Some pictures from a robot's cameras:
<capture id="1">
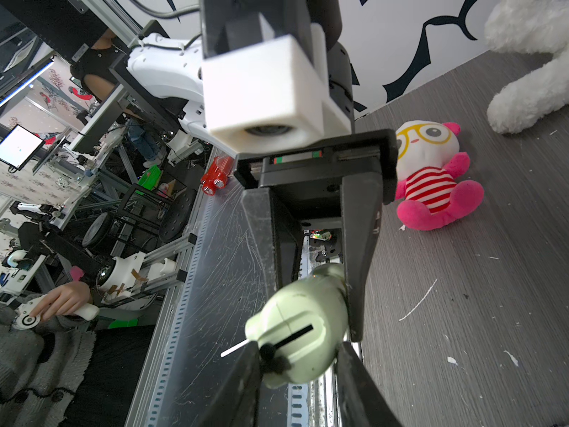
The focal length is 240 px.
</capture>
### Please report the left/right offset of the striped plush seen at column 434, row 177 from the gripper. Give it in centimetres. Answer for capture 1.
19.0 cm right

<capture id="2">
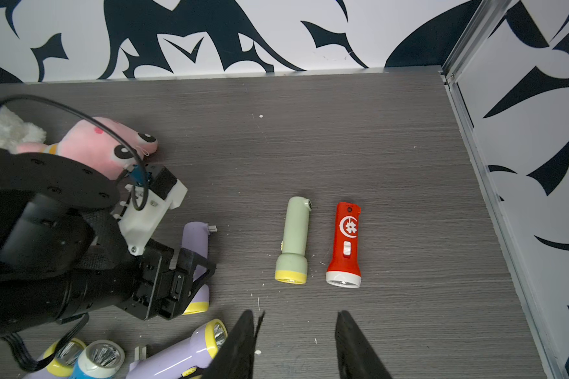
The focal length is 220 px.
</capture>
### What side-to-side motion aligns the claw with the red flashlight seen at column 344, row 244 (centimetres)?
6.0 cm right

